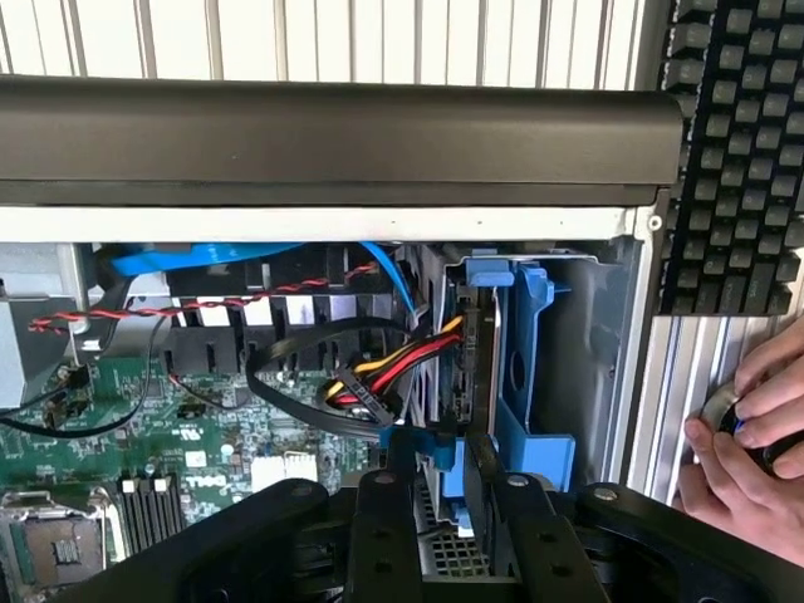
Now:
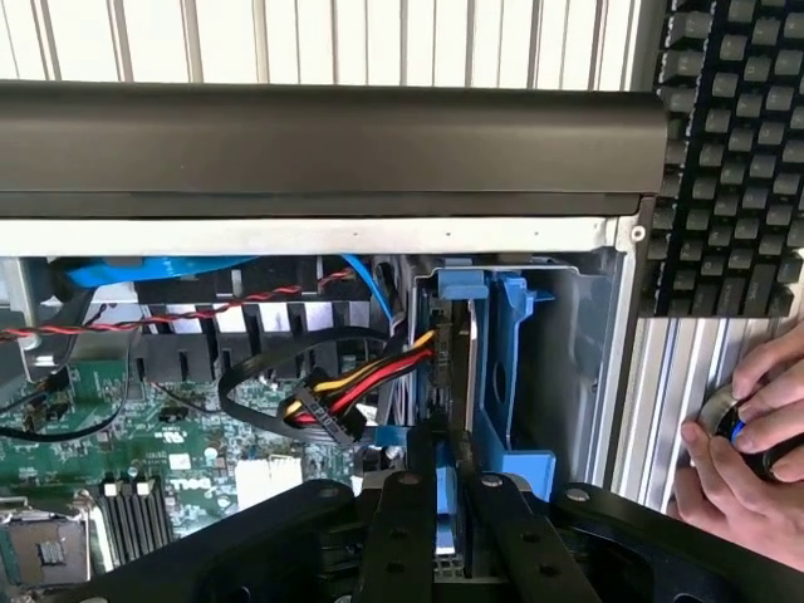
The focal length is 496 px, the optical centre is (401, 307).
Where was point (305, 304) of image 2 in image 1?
[330, 297]
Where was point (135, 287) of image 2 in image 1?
[167, 279]
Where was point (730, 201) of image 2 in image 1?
[730, 202]
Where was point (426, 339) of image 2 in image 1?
[455, 324]
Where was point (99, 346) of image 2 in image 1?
[121, 344]
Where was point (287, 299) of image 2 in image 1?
[313, 292]
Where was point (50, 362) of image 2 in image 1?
[96, 346]
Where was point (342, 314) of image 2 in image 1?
[365, 307]
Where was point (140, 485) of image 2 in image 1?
[157, 481]
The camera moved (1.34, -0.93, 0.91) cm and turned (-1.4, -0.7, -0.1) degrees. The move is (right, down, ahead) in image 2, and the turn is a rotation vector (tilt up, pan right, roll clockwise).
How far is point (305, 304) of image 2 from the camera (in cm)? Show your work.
Same point in image 1: (330, 297)
Lens distortion: small
Without the rotation = (330, 297) rotated by (1.4, 0.7, 0.1) degrees = (336, 285)
Parallax in x = 336 - 305 = 31 px
Pixels from centre = 336 - 401 = -65 px
Depth = (focal length × move right - pixels from centre × move ahead) / parallax = (496 × 1.34 - (-65) × 0.91) / 31 = (664.64 - (-59.15)) / 31 = 723.79 / 31 = 23.3 cm
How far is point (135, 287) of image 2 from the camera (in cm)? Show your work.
Same point in image 1: (167, 279)
Lens distortion: small
Without the rotation = (167, 279) rotated by (1.4, 0.7, 0.1) degrees = (174, 267)
Parallax in x = 174 - 135 = 39 px
Pixels from centre = 174 - 401 = -227 px
Depth = (focal length × move right - pixels from centre × move ahead) / parallax = (496 × 1.34 - (-227) × 0.91) / 39 = (664.64 - (-206.57)) / 39 = 871.21 / 39 = 22.3 cm
